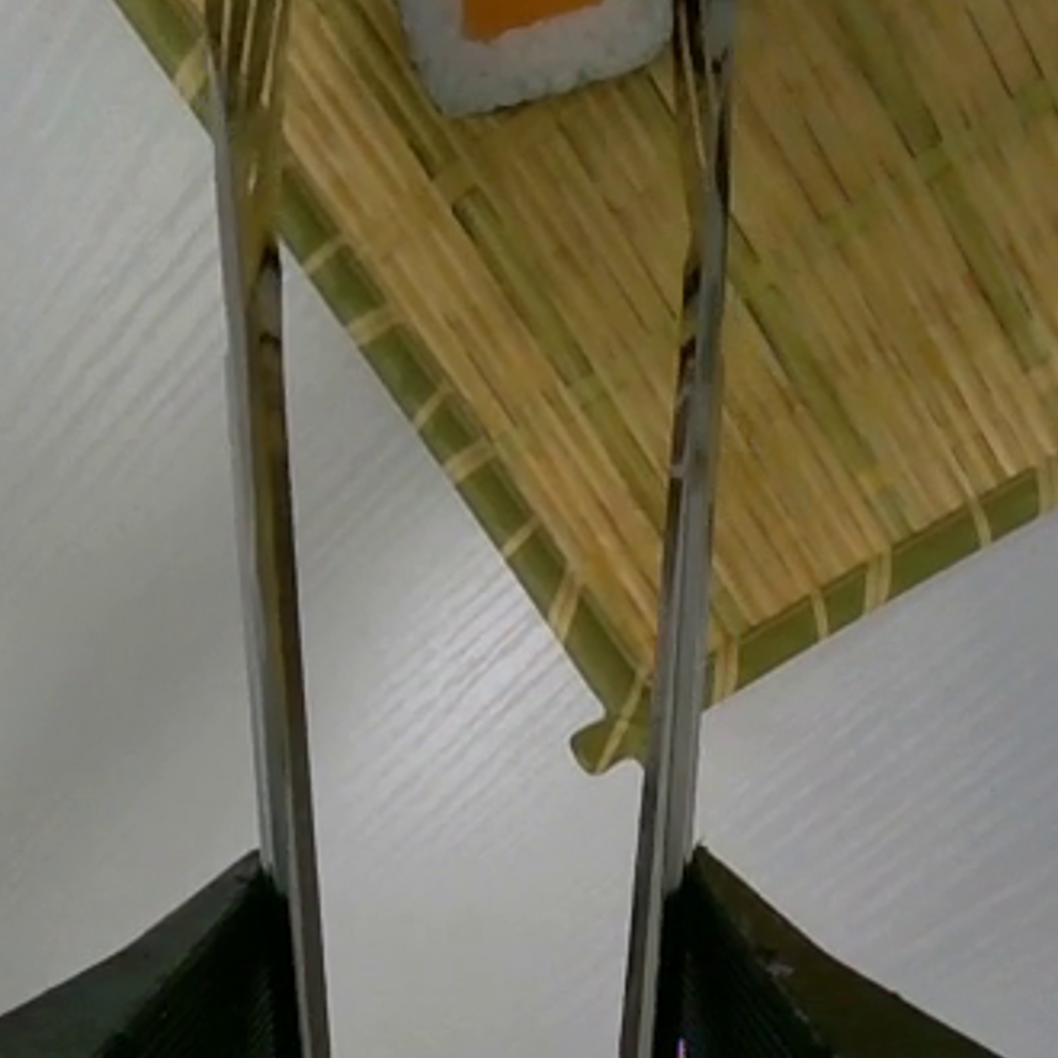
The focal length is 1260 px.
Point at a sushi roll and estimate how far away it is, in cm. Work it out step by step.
Location: (520, 14)
Edges: (402, 20), (668, 20)
Apparent size = 668 - 402 = 266 px
Real size ≈ 4.0 cm
Distance from the camera = focal length * real size / apparent size = 1260 * 4.0 / 266 = 18.9 cm
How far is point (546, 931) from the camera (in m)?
0.291
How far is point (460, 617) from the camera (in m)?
0.258
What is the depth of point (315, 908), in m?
0.285
